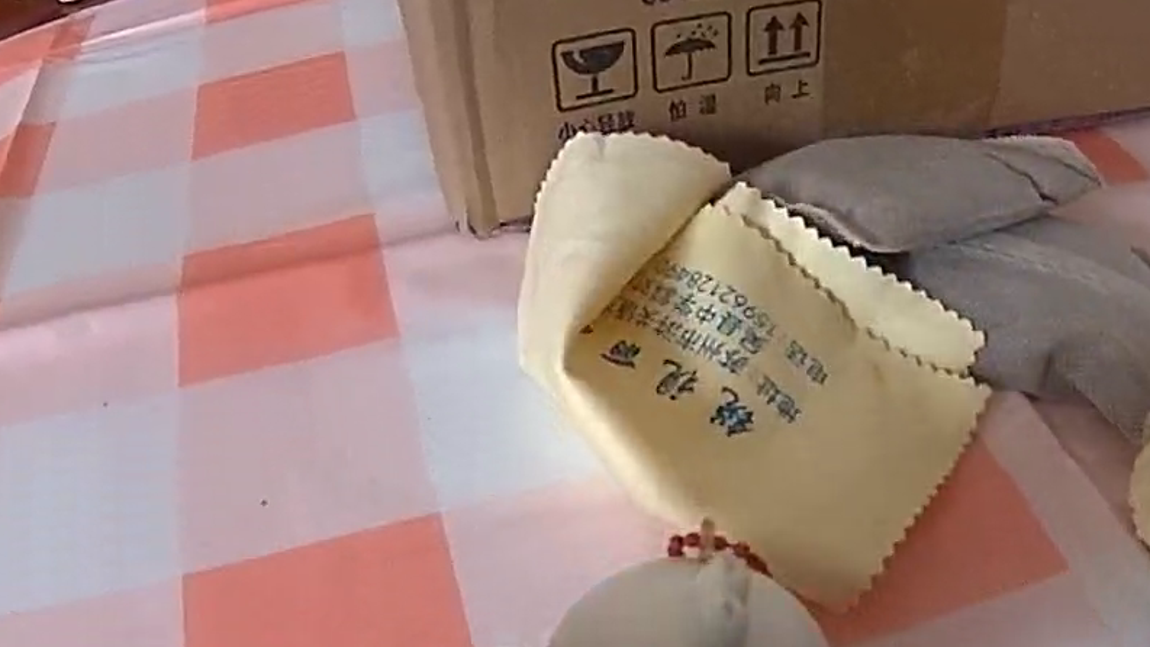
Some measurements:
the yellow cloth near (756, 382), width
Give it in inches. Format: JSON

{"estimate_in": 3.9}

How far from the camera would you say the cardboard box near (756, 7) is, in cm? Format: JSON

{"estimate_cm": 25.0}

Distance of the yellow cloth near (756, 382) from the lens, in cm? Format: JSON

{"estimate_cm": 22.0}

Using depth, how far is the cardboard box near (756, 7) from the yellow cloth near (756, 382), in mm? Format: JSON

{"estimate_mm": 97}

